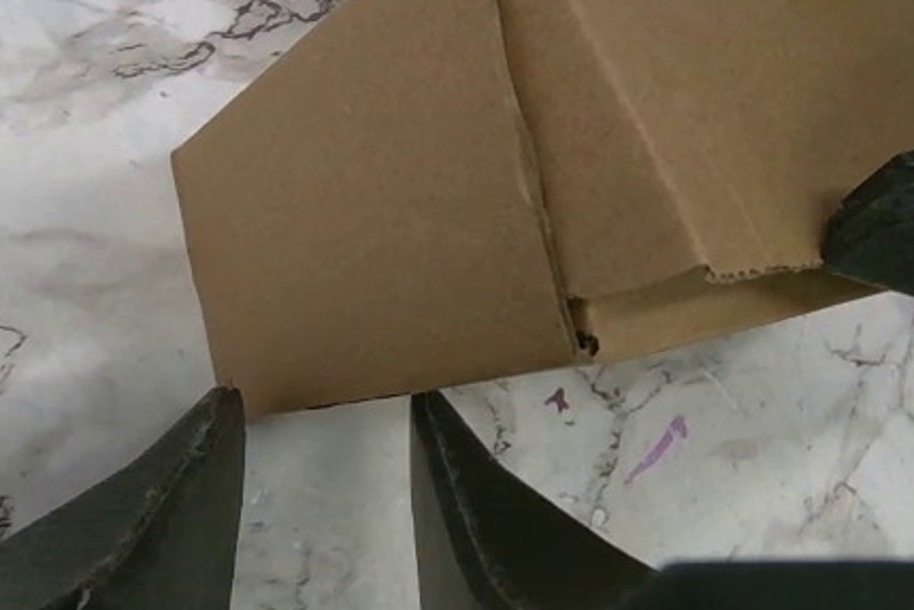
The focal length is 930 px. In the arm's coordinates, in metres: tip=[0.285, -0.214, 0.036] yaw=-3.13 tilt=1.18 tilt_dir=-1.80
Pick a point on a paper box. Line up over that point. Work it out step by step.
Paper box: pixel (373, 218)
Going straight down, the gripper lands at: (323, 409)
Gap right in the image ≈ -0.013 m (measured in the arm's xy plane; from this camera angle, the point appears right of the landing spot)
Gap up in the image ≈ 0.019 m
Image right, in the arm's axes = (cos(yaw), sin(yaw)) = (cos(-3.13), sin(-3.13)) = (-1.000, -0.012)
Image up, in the arm's axes = (-sin(yaw), cos(yaw)) = (0.012, -1.000)
Move = gap right * image right + gap up * image up = -0.013 * (-1.000, -0.012) + 0.019 * (0.012, -1.000) = (0.013, -0.019) m
New position = tip + move = (0.285, -0.214) + (0.013, -0.019) = (0.298, -0.233) m
Length of the move = sqrt(0.013^2 + (-0.019)^2) = 0.023 m
Already lined up (within 0.02 m)? 0.023 >= 0.02, so no
